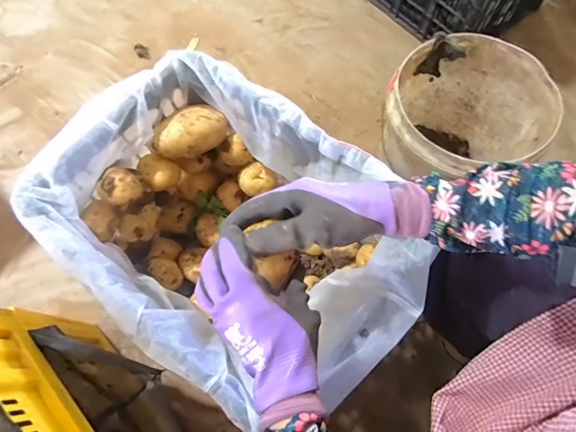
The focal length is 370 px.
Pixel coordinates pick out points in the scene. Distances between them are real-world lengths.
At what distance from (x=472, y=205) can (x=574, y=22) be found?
1022 millimetres

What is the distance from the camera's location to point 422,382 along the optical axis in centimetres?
65.5

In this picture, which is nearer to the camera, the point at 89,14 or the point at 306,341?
the point at 306,341

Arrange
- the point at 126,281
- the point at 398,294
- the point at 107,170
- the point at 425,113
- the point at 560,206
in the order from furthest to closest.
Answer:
the point at 425,113
the point at 107,170
the point at 126,281
the point at 398,294
the point at 560,206

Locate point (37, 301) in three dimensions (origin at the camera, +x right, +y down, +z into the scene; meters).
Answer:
(-0.483, 0.165, 0.711)

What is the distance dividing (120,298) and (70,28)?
2.996ft

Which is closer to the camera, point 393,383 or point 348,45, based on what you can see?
point 393,383

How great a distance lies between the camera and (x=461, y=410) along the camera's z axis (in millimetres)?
369

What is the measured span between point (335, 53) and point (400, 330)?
80.1 cm

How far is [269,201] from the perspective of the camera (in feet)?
1.059

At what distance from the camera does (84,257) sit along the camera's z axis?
458 mm

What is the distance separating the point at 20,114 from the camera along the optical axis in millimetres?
897

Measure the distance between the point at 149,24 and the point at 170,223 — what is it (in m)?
0.631

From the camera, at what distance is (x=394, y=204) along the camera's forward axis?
31.0 cm

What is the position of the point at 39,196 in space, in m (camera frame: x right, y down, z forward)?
(-0.328, -0.026, 0.489)

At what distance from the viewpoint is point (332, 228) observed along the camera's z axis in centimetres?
30.0

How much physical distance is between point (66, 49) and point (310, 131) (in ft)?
2.715

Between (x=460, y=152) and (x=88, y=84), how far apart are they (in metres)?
0.914

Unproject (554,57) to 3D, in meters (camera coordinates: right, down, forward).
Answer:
(0.704, -0.419, 0.973)

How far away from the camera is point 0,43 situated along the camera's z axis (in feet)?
3.215

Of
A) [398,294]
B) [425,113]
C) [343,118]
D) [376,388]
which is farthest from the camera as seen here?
[343,118]

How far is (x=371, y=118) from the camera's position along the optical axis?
0.878 metres

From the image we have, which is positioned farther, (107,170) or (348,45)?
(348,45)
